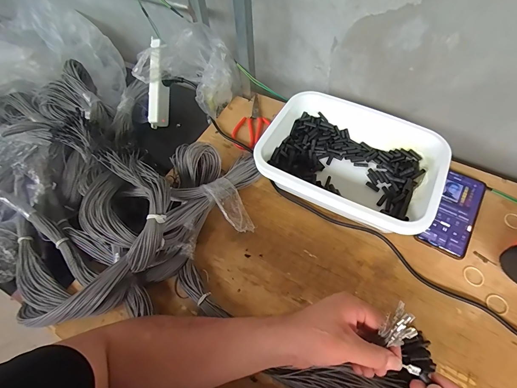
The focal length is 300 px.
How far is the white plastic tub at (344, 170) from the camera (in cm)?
53.3
